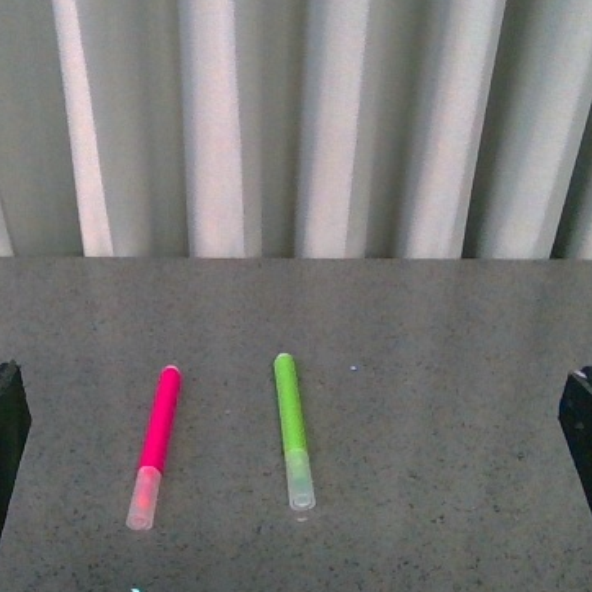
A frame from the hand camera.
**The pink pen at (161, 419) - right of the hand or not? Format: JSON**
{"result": false}

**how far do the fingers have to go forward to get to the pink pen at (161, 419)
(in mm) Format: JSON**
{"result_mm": 254}

